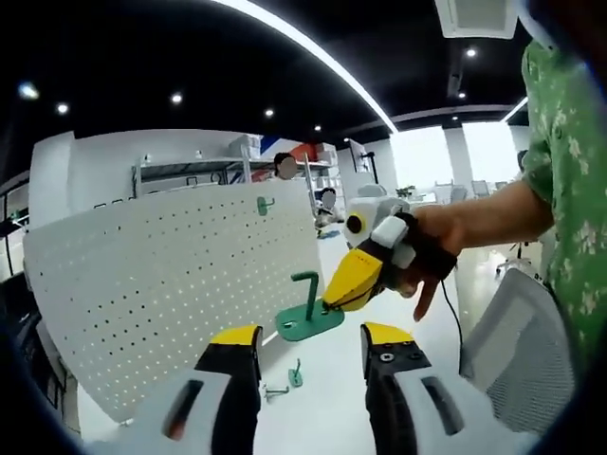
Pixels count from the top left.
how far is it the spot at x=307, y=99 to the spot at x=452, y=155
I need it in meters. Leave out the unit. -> 4.29
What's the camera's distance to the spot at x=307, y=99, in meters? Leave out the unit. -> 3.10
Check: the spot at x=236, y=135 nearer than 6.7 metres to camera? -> Yes.
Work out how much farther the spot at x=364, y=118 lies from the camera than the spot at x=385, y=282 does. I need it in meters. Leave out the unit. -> 4.26
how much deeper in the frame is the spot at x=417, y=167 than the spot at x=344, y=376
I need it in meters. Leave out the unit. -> 4.61
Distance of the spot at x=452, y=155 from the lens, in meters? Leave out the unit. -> 4.30
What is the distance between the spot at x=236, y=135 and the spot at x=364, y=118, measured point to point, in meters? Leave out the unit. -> 3.23
